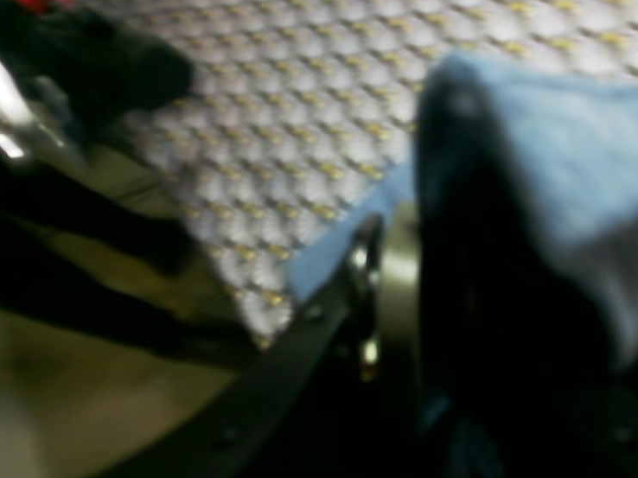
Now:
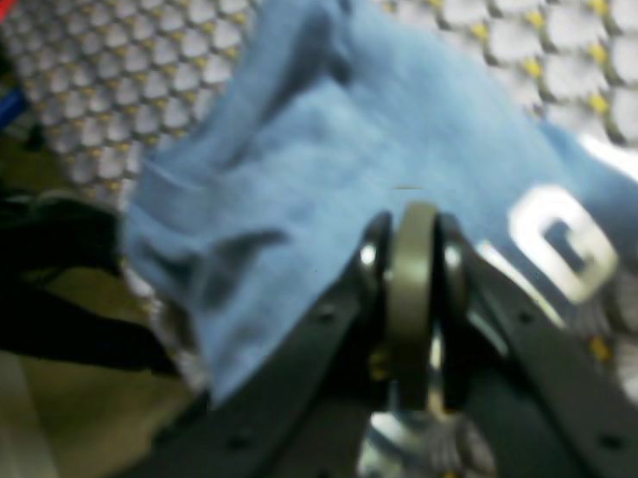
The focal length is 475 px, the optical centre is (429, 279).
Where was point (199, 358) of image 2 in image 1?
hidden
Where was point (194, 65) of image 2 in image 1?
[309, 99]
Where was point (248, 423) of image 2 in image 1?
on the gripper
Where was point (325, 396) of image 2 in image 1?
on the gripper
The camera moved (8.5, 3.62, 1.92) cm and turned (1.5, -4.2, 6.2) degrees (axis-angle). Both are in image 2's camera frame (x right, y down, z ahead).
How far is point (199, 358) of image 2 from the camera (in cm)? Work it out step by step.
In image 1: hidden, so can't triangulate
Estimated depth ≈ 25.2 cm
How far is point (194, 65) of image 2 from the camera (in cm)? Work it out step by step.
In image 1: (309, 99)
Lens distortion: small
Without the rotation = (309, 99) rotated by (-1.5, 4.2, -6.2) degrees = (329, 128)
Disparity in x = 329 − 194 = 135 px
Pixels from centre = 329 − 429 = -100 px
Depth = (focal length × move right − pixels from centre × move ahead) / disparity = (475 × 8.5 − (-100) × 1.92) / 135 = (4037.5 − (-192)) / 135 = 4229.5 / 135 = 31.3 cm
